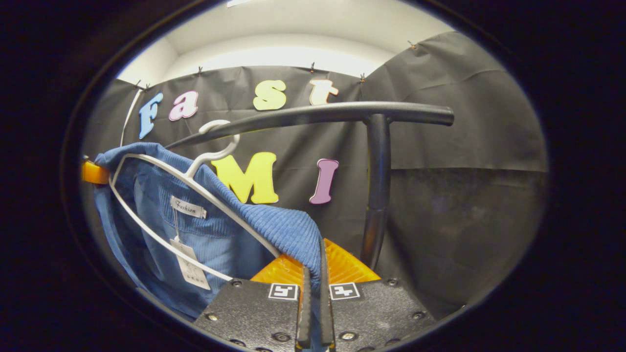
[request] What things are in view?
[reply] A blue garment, a white hanger, a black rack, colorful letters, a black backdrop and a gripper with orange parts.
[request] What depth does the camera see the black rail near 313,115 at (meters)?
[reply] It's 0.141 meters away.
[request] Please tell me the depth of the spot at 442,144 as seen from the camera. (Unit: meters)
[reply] Roughly 0.433 meters from the viewpoint.
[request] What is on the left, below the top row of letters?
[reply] A blue garment on a hanger
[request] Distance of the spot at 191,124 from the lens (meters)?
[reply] Roughly 0.637 meters from the viewpoint.
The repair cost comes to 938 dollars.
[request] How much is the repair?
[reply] 938 dollars
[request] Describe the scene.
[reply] A gripper with orange parts is at a blue ribbed garment on a white hanger, next to a black rack. Behind them, colorful letters are fixed to a black sheet hung along the wall. The view is a round fisheye image with dark edges.
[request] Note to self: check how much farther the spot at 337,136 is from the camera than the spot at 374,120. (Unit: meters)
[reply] Depth difference is 0.765 meters.
